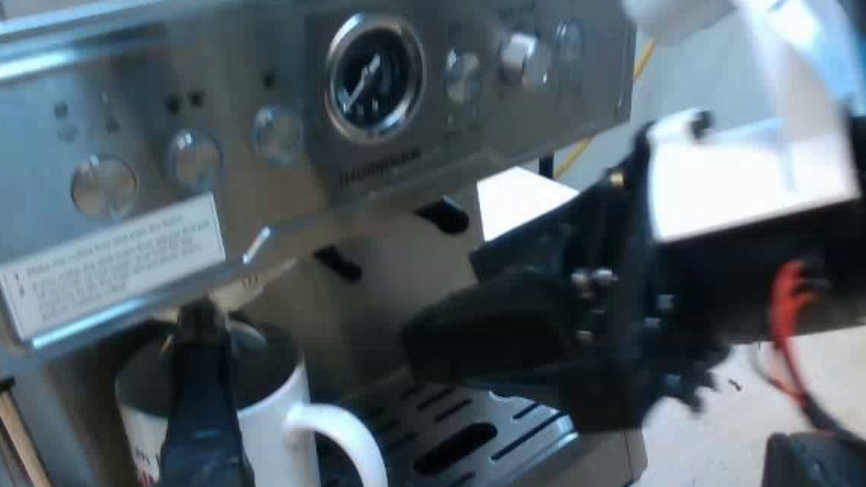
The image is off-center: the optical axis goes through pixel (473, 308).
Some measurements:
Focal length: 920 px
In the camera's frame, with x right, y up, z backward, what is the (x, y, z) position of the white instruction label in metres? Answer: (-0.121, 0.009, -0.280)
